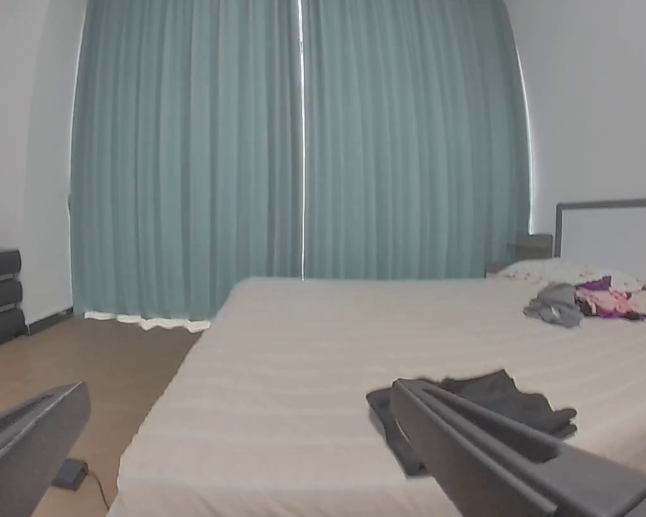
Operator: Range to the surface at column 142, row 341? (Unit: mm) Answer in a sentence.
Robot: The surface at column 142, row 341 sits 1789 mm from the camera.
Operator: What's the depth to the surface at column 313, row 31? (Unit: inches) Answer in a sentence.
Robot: The surface at column 313, row 31 appears at a camera distance of 77.0 in.
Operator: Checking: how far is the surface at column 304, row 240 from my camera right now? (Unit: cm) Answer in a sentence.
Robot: In this image, the depth of the surface at column 304, row 240 is roughly 211.8 cm.
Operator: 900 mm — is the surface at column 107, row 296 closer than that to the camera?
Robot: No
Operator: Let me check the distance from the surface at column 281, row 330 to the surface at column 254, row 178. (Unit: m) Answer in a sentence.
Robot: The surface at column 254, row 178 lies at a distance from the surface at column 281, row 330 of about 1.360 m.
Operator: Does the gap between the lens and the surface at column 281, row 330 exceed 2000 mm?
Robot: No
